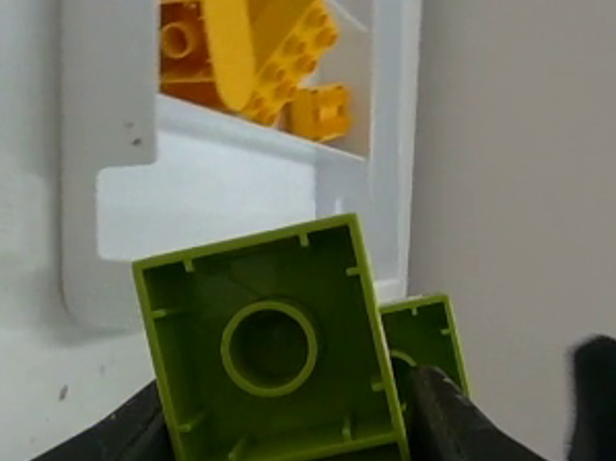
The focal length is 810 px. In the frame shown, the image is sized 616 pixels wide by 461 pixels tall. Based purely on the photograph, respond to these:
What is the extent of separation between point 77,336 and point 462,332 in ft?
1.998

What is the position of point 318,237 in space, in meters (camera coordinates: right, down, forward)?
(0.002, 0.001, 0.122)

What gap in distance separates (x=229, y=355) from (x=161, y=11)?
0.226 m

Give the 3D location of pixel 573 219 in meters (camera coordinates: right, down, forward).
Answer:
(0.275, -0.011, 0.820)

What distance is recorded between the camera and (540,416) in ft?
2.641

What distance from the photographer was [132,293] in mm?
269

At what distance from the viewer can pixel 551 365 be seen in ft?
2.653

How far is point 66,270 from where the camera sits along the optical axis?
0.278m

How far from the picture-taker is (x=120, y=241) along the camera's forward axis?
0.311 metres

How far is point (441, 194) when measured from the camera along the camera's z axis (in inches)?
34.17

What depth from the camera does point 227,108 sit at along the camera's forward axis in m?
0.329

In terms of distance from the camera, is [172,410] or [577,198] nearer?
[172,410]

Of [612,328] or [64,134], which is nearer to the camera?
[64,134]

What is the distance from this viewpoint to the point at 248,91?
0.342 m

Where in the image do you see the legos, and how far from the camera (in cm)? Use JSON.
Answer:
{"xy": [279, 387], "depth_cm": 11.8}

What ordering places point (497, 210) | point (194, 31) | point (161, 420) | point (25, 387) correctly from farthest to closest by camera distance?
1. point (497, 210)
2. point (194, 31)
3. point (25, 387)
4. point (161, 420)

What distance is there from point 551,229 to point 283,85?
523 millimetres

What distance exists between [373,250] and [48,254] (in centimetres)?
31.4
